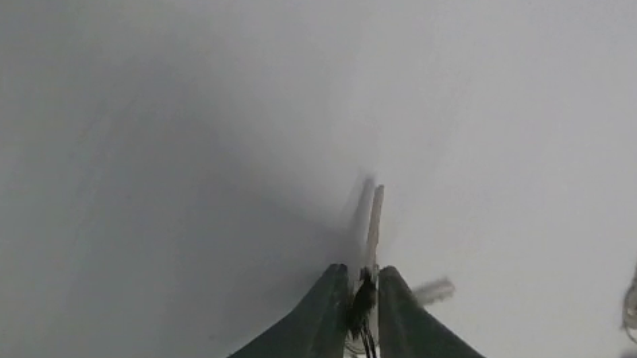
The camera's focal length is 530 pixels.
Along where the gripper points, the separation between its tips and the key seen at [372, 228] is 0.5 inches.
